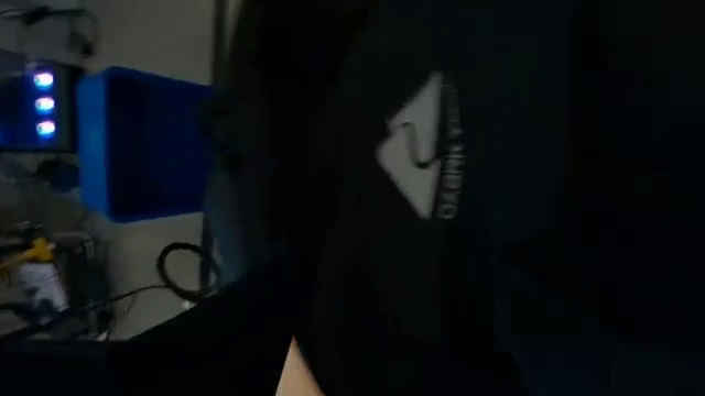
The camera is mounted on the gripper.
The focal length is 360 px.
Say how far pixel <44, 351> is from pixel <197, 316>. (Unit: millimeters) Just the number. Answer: 32
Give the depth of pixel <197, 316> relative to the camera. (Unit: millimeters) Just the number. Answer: 66
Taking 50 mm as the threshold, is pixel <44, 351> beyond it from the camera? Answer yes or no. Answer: No.
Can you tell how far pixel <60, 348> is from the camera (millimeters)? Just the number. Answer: 35
